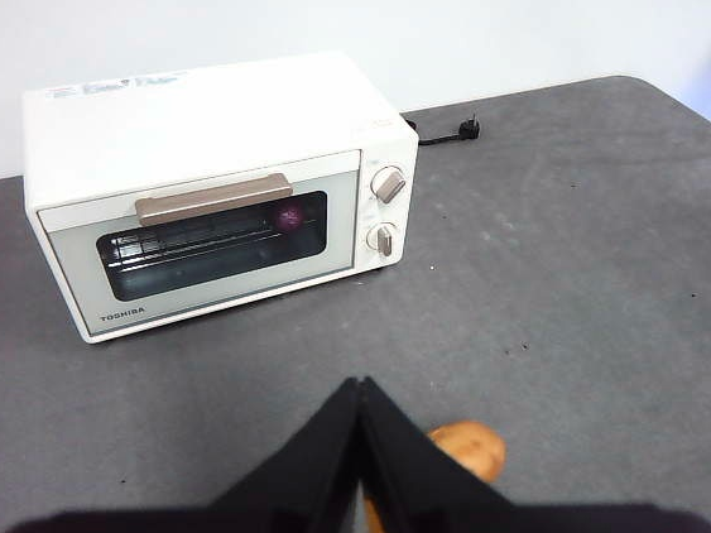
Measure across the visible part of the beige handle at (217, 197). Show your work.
Actual size ≈ 13.3 cm
Endpoints: (138, 213), (290, 184)
Apparent size = √((290 - 138)² + (213 - 184)²) = 155 px
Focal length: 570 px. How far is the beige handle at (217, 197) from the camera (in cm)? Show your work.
Distance = focal length × actual size / apparent size = 570 × 13.3 / 155 = 48.9 cm
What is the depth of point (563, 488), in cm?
53.5
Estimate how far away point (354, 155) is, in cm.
56.1
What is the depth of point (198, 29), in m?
0.800
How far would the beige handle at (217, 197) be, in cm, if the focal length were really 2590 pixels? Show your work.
Distance = focal length × actual size / apparent size = 2590 × 13.3 / 155 = 222.2 cm
